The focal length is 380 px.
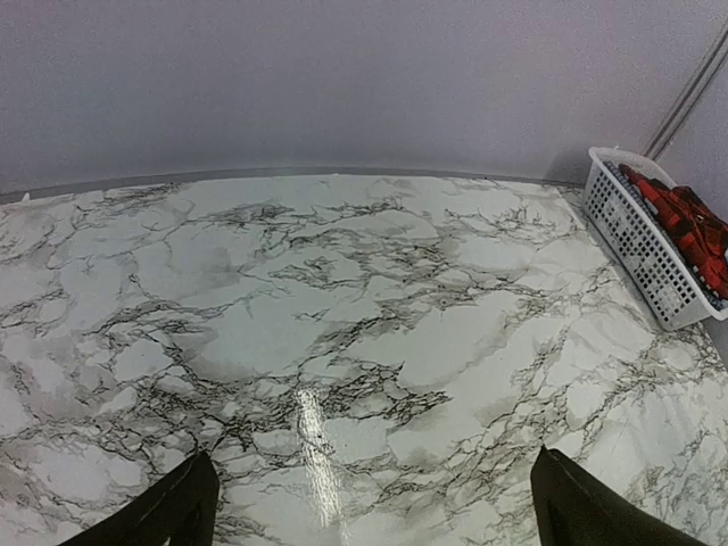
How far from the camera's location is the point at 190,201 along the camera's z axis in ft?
1.39

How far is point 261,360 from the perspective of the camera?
0.33 m

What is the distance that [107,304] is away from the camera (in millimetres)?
323

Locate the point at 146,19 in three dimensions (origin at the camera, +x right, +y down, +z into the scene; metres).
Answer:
(-0.235, -0.272, 0.289)

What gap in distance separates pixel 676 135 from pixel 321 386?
813 mm

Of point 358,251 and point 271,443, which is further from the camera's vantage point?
point 358,251

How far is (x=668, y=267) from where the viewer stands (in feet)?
1.43

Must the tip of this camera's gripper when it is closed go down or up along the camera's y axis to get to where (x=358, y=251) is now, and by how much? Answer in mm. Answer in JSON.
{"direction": "up", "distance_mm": 85}

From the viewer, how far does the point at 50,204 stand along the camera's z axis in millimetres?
374

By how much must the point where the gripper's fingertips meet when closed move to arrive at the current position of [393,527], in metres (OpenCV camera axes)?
(0.017, 0.147, 0.175)

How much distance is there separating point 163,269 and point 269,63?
256 mm

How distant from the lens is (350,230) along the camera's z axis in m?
0.45

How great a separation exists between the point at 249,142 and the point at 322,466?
1.283 ft

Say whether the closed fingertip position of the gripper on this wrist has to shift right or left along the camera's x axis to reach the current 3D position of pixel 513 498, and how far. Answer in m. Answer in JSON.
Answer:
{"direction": "right", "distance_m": 0.130}

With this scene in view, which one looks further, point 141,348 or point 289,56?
point 289,56

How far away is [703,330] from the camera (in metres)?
0.51

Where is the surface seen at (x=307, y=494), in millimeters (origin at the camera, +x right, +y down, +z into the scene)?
(-51, 170, 272)

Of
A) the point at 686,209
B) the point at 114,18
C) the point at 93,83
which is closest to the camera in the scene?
the point at 114,18

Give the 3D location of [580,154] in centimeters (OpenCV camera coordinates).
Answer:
(39.0, -23.6, 61.7)

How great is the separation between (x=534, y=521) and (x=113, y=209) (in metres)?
0.57

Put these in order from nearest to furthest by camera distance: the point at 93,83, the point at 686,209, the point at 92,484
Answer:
1. the point at 92,484
2. the point at 93,83
3. the point at 686,209

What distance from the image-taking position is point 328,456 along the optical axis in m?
0.29

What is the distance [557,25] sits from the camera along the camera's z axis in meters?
0.40

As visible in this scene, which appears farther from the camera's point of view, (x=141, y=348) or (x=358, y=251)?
(x=358, y=251)

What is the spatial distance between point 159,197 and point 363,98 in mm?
283

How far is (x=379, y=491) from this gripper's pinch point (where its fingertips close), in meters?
0.23

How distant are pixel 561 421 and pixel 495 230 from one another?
0.27 metres
